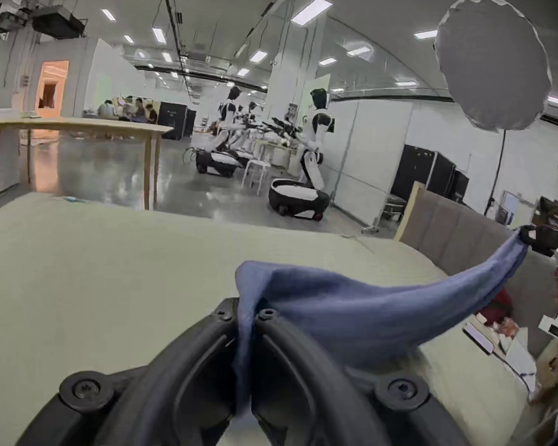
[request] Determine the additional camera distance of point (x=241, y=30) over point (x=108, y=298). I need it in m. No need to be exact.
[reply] About 5.5 meters further away.
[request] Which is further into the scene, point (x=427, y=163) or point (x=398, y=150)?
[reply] I think point (x=427, y=163).
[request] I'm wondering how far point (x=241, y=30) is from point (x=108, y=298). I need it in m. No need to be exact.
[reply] It's about 9.0 meters.
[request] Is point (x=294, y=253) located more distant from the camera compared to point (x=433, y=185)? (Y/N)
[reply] N
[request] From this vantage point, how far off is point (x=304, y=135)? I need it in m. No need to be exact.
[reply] Somewhere near 2.2 meters.
